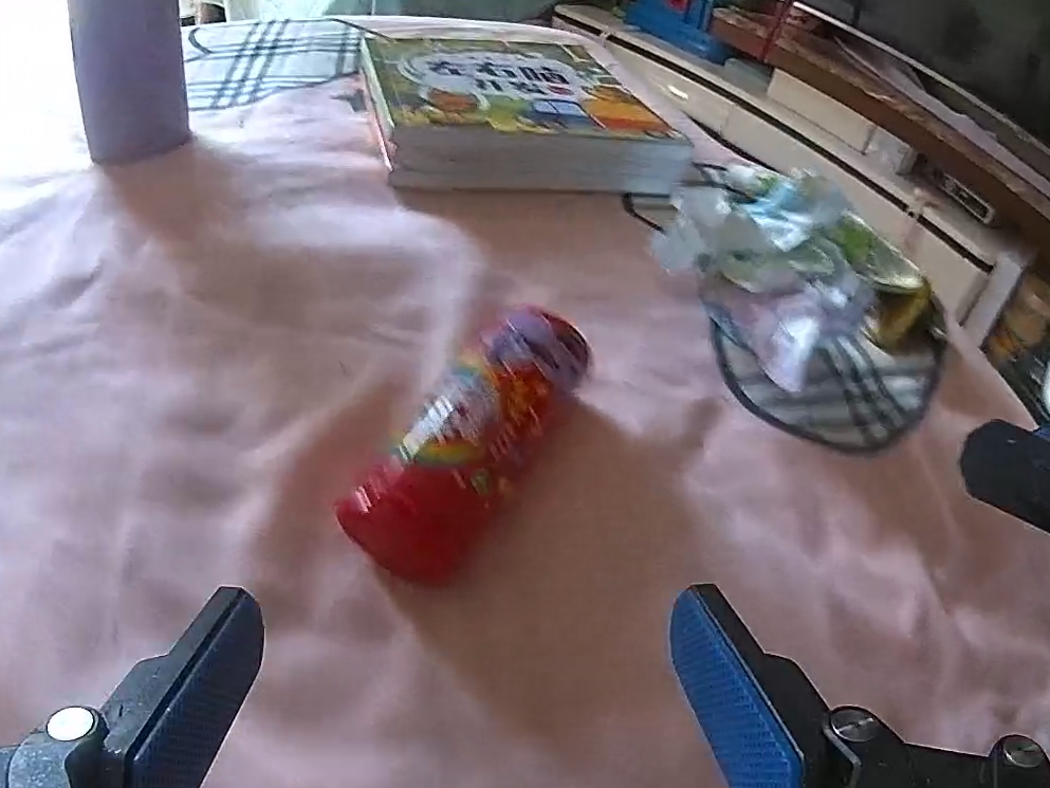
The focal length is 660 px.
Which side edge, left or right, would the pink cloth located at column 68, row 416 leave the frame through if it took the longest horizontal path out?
right
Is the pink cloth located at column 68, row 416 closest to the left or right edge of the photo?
left
